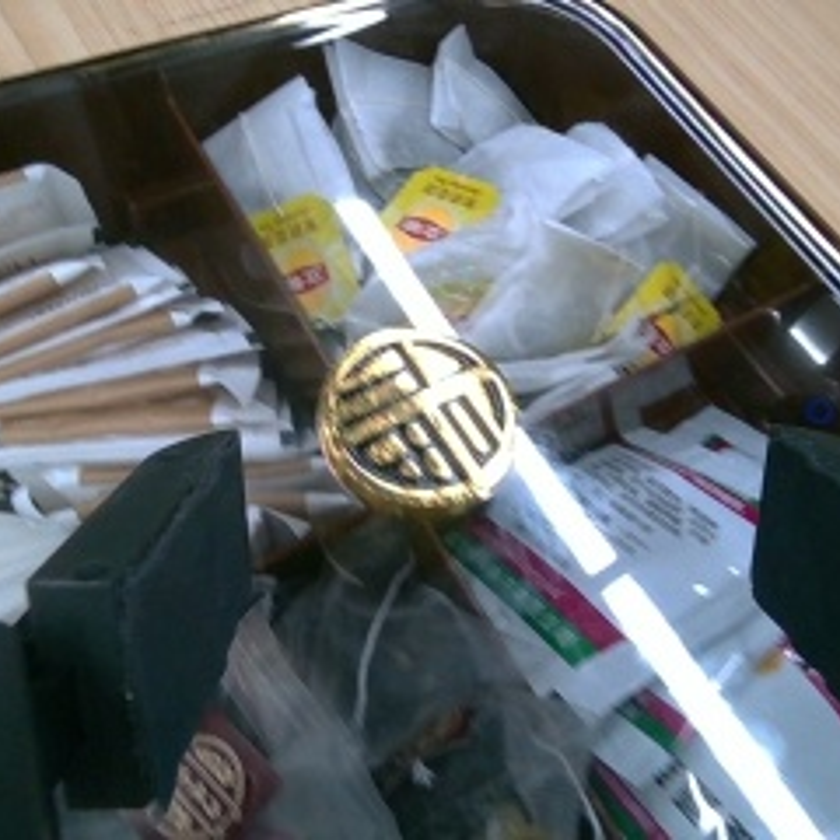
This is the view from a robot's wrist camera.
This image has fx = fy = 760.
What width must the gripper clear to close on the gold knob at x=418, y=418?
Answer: 1.2 in.
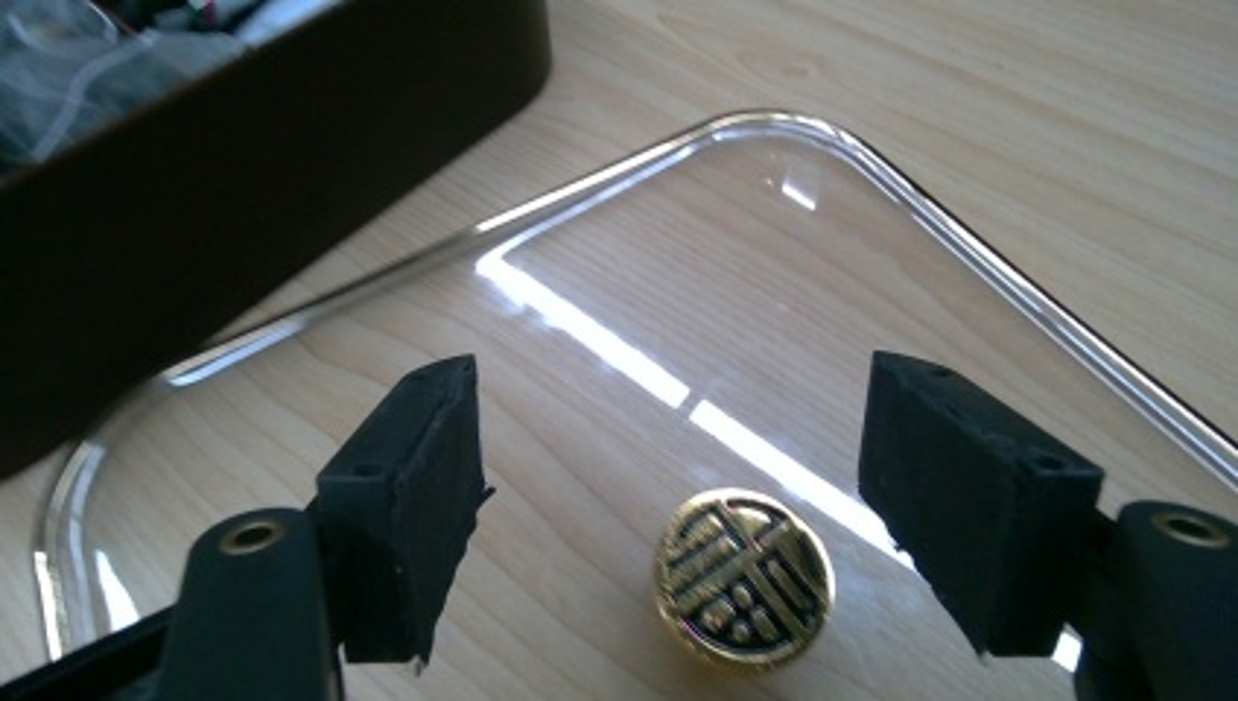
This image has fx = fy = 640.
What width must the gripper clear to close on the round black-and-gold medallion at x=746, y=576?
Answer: 1.2 in.
